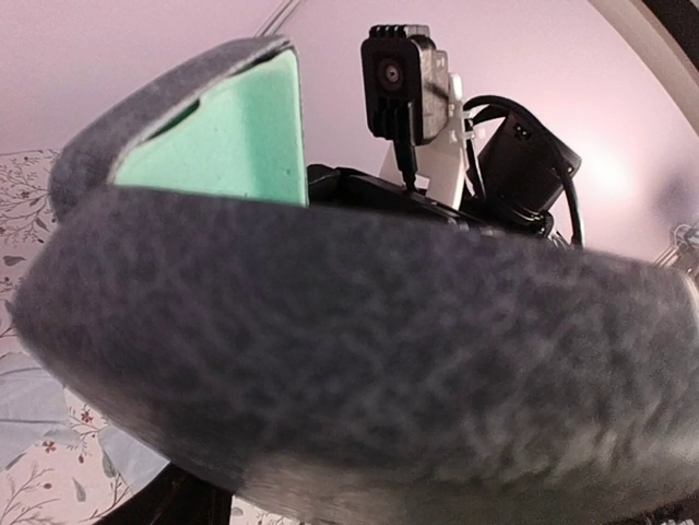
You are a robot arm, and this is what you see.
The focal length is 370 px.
- camera to pixel 59,28 distance pls
No need to be exact.
- 35cm
- What is the true 3D distance from pixel 59,28 to pixel 543,96? No need to be exact.
- 89cm
- From where the camera stands, is pixel 518,219 or pixel 573,18 closer?
- Pixel 518,219
- Can you tell how far pixel 342,176 is from the camera? No need to be exact.
- 19cm
- Could you work out the distance between pixel 446,203 and pixel 61,49? No need to be exact.
- 59cm
- Nearer to camera: pixel 61,49, or pixel 543,96?
- Pixel 61,49
- Are the camera and pixel 446,203 separated by more than 10cm?
- Yes
- Can you measure pixel 573,18 to pixel 518,219? No need to be exact.
- 75cm
